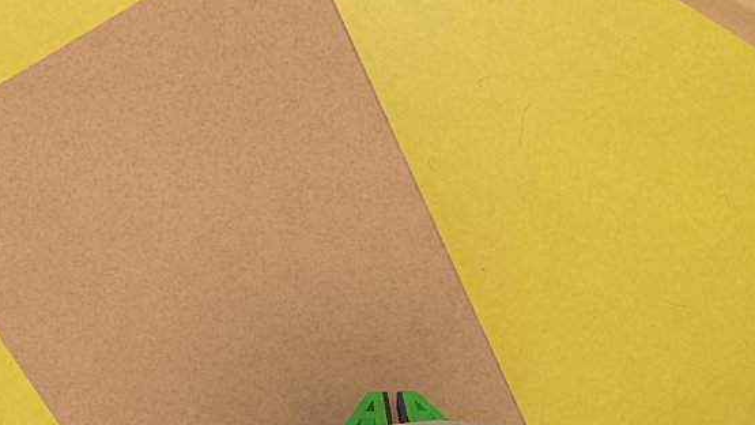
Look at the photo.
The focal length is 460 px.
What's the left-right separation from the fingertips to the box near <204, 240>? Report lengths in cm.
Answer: 4.6 cm to the left to line up with the box near <204, 240>.
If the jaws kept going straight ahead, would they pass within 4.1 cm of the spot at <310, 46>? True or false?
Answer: False.
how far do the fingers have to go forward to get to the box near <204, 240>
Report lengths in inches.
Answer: About 0.4 in.
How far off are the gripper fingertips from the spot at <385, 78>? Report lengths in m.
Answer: 0.109 m in a straight line.
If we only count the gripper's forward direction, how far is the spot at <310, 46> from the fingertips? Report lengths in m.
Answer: The spot at <310, 46>: 0.008 m.
